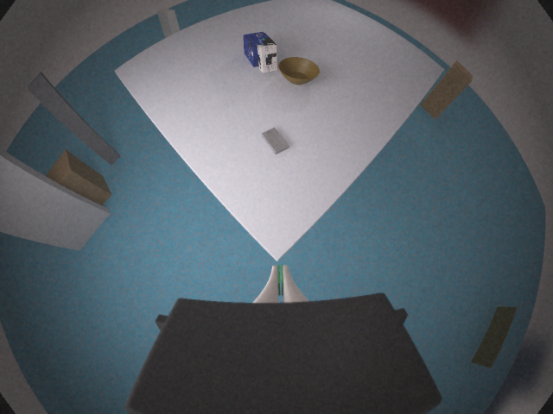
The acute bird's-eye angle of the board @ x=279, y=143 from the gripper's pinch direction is 59 degrees.
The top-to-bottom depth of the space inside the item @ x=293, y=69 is 4.1 centimetres.
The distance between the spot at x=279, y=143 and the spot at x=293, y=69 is 29.8 centimetres.
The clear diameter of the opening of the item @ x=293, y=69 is 11.9 centimetres.
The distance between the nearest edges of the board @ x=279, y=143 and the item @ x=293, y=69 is 16.5 centimetres.
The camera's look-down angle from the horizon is 74 degrees.
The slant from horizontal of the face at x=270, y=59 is 77 degrees.
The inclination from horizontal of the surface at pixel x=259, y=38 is 0 degrees.
